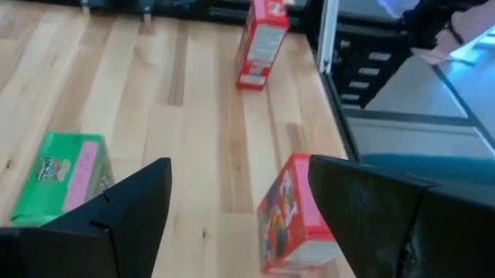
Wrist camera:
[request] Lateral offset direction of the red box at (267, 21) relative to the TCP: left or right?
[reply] Compared with the jaws, the red box at (267, 21) is off to the right.
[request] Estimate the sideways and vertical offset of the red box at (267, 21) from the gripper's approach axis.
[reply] The alignment correction needed for the red box at (267, 21) in the gripper's frame is 2.2 inches right and 1.9 inches up.
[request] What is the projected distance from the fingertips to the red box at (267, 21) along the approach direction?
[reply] The remaining forward travel before the fingers are even with the red box at (267, 21) is 11.4 inches.
